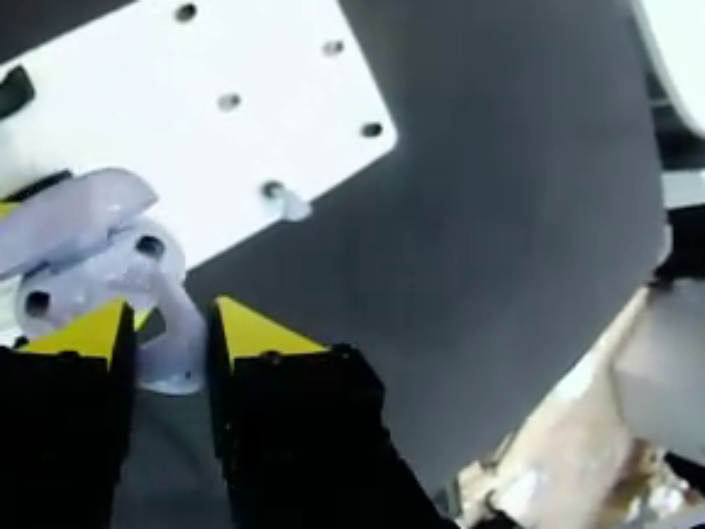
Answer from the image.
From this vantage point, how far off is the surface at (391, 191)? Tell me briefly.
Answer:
About 36.1 cm.
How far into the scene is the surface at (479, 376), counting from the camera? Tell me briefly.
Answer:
44.8 cm.
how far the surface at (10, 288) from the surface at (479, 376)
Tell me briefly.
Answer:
Somewhere around 37.2 cm.
